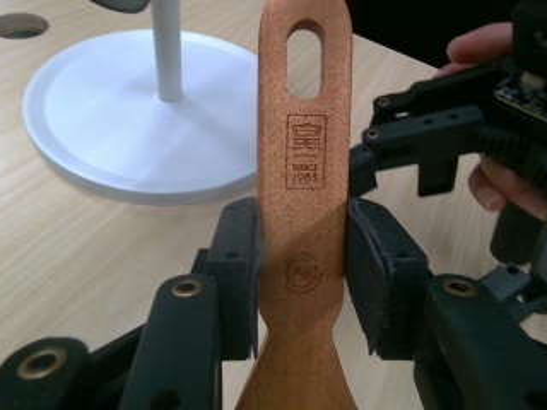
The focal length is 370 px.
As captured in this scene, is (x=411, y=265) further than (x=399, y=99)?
No

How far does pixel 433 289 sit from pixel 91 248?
19.8 centimetres

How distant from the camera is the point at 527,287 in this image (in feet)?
0.379

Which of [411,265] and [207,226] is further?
[207,226]

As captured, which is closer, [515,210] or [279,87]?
[279,87]

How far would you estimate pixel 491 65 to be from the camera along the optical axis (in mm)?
170

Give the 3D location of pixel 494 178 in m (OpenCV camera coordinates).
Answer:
(0.109, -0.013, 0.183)

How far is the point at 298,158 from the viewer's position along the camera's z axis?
0.089 m

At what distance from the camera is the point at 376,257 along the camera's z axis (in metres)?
0.075

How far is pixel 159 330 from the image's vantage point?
56 millimetres

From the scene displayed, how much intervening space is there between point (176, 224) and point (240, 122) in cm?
10.1

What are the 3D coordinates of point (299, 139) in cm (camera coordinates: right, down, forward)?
(0.6, -1.6, 9.0)

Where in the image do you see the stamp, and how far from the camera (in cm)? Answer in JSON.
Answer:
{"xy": [305, 151], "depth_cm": 8.9}

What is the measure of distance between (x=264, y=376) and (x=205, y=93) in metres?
0.253

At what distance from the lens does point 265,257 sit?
0.294ft

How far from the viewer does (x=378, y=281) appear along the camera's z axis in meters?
0.073

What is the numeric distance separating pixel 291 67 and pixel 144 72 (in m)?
0.142

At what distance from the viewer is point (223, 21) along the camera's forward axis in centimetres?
39.9
